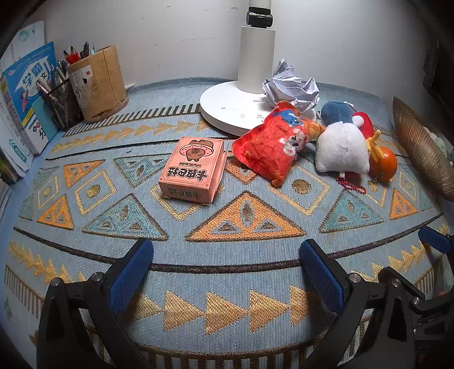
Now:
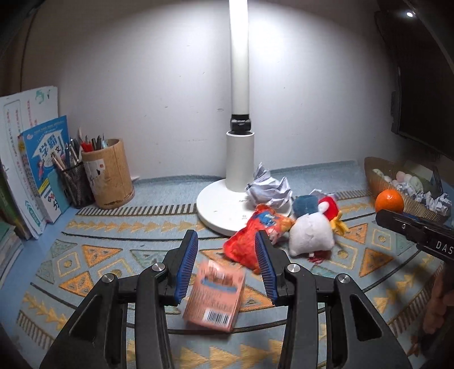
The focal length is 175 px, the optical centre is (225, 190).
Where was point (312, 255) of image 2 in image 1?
[343, 175]
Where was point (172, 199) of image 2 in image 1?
[170, 102]
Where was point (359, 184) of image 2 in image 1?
[383, 123]
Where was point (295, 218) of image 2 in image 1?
[325, 125]
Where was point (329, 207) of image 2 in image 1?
[364, 123]
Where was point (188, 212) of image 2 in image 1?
[189, 112]
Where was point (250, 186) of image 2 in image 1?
[268, 81]
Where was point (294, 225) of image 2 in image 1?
[324, 132]
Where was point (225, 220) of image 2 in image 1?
[235, 116]
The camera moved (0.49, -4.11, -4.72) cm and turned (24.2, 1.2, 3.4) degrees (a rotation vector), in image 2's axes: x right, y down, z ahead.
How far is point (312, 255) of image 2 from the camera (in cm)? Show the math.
Same point in image 1: (343, 175)
Lens distortion: too large to triangulate
Estimated depth: about 18.6 cm
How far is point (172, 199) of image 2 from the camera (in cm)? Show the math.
Same point in image 1: (170, 102)
Lens distortion: too large to triangulate
Estimated depth: about 31.8 cm
